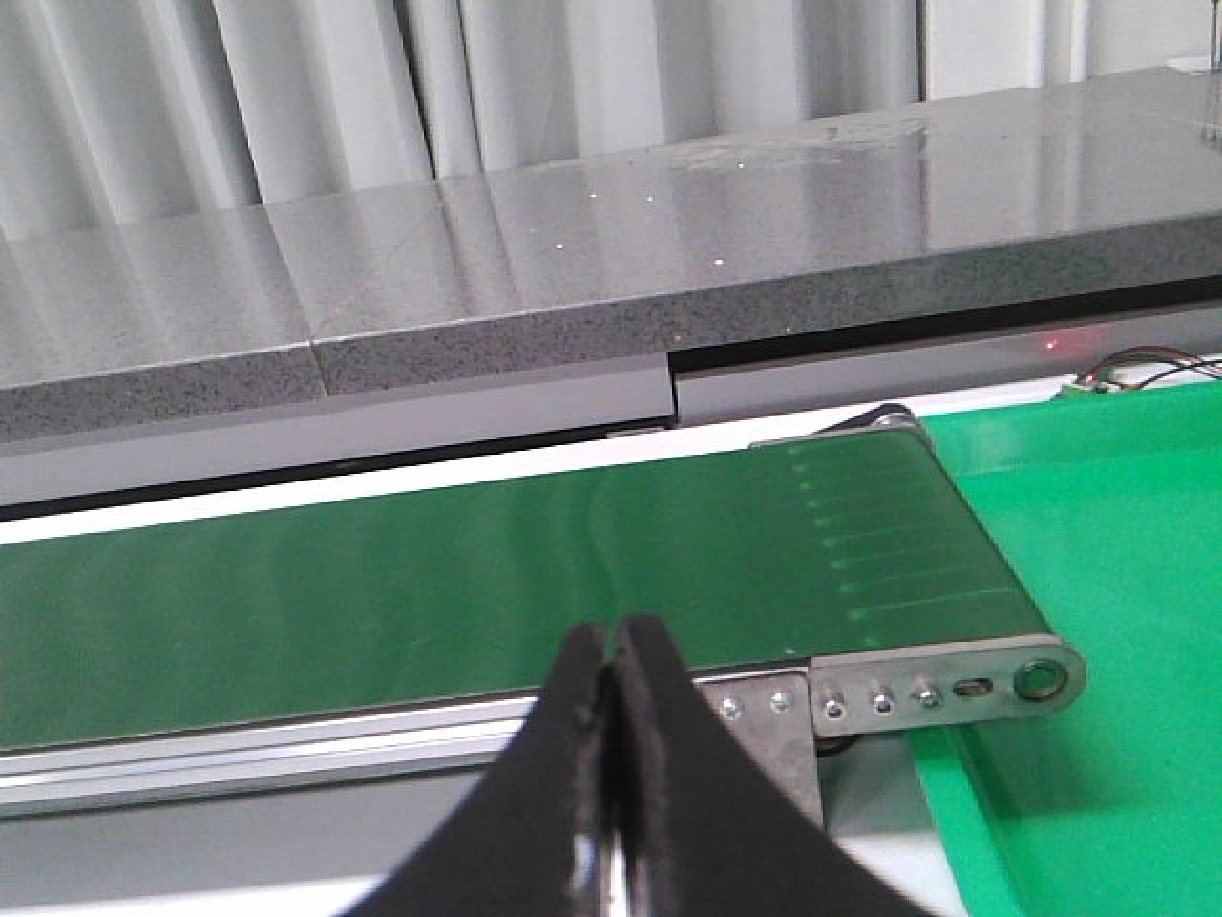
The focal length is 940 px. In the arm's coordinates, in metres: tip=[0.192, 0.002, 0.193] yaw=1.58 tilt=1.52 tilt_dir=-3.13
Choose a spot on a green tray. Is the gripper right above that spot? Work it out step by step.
Green tray: at (1079, 812)
Going straight down, the gripper lands: below the image
Offset right in the image ≈ 0.127 m
Offset up in the image ≈ 0.141 m
Image right, in the arm's axes = (cos(yaw), sin(yaw)) = (cos(1.58), sin(1.58)) = (-0.009, 1.000)
Image up, in the arm's axes = (-sin(yaw), cos(yaw)) = (-1.000, -0.009)
Move = offset right × image right + offset up × image up = 0.127 × (-0.009, 1.000) + 0.141 × (-1.000, -0.009) = (-0.142, 0.126) m
Goal = tip + move = (0.192, 0.002) + (-0.142, 0.126) = (0.050, 0.128) m
Length of the move = √((-0.142)² + 0.126²) = 0.190 m
Lined up (within 0.02 m)? 0.190 ≥ 0.02, so no
